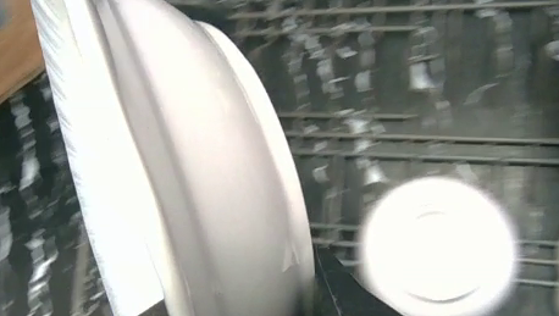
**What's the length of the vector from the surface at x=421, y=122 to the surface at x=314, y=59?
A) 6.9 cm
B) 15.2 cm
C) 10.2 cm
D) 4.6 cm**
C

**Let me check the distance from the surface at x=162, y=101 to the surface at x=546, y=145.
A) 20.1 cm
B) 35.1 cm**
B

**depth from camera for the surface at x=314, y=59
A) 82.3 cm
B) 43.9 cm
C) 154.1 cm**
B

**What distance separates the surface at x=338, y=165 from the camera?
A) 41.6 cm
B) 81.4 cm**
A

